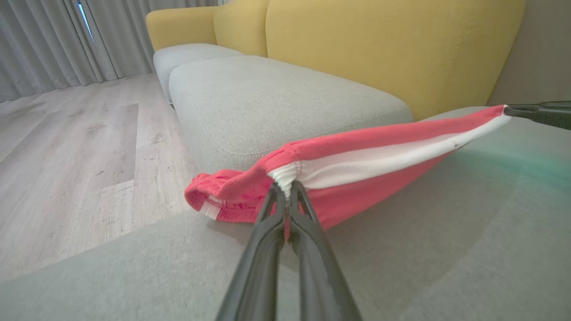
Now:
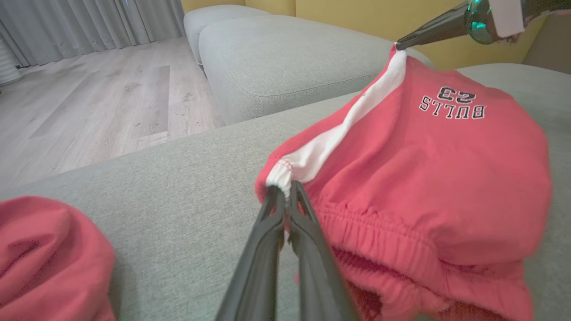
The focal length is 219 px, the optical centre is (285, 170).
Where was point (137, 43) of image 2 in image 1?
[104, 79]
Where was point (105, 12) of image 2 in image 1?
[69, 50]
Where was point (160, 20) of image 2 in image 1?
[129, 57]
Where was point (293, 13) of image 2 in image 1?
[265, 54]
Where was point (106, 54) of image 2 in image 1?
[69, 91]
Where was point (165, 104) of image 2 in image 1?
[133, 147]
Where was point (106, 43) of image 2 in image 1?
[70, 81]
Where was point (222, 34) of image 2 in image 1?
[193, 78]
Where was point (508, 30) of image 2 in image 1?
moved
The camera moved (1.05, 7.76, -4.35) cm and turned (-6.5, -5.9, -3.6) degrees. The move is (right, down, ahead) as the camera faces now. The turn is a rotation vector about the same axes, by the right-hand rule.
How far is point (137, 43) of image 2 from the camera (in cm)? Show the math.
In image 1: (104, 79)
Lens distortion: too large to triangulate
Estimated depth: about 264.2 cm
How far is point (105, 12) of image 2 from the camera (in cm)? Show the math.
In image 1: (69, 50)
Lens distortion: too large to triangulate
Estimated depth: about 236.0 cm
